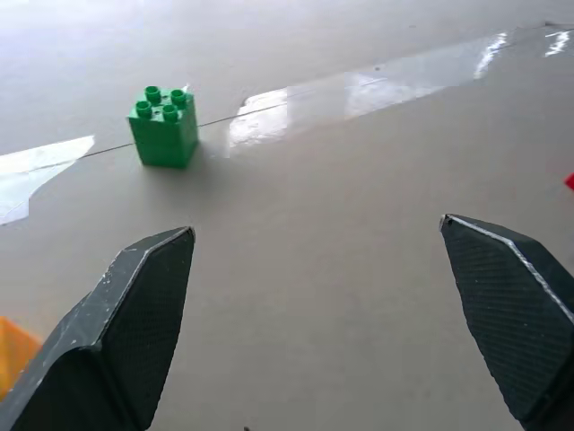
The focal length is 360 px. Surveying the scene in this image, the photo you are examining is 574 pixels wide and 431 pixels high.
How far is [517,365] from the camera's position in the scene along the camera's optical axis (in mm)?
69

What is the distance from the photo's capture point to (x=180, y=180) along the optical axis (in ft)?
0.77

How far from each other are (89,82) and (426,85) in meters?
0.30

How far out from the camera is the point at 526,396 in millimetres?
66

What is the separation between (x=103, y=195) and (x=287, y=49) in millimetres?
240

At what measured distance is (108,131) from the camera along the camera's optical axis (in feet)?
0.85

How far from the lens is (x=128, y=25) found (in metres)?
0.37

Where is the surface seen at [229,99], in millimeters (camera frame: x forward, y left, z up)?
(297, 49, 98)

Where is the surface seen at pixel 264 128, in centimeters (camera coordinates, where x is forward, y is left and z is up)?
(27.6, 1.8, 6.8)

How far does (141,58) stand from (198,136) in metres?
0.14

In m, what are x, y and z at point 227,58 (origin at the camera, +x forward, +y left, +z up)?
(0.340, 0.059, 0.152)

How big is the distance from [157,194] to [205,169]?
0.04 metres

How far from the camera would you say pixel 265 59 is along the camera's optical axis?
344mm

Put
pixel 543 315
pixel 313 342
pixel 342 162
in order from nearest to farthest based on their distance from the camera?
pixel 543 315 → pixel 313 342 → pixel 342 162

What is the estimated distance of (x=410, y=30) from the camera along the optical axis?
1.348 feet

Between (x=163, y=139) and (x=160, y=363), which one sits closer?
(x=160, y=363)

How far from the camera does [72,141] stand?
25.0 centimetres

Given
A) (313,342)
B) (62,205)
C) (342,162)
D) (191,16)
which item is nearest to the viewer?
(313,342)

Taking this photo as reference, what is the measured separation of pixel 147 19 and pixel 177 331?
0.41 m

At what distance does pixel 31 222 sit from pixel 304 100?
21.8cm

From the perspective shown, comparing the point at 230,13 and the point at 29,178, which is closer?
the point at 29,178

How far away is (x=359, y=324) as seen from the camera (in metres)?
0.17

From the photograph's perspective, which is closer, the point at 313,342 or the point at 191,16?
the point at 313,342
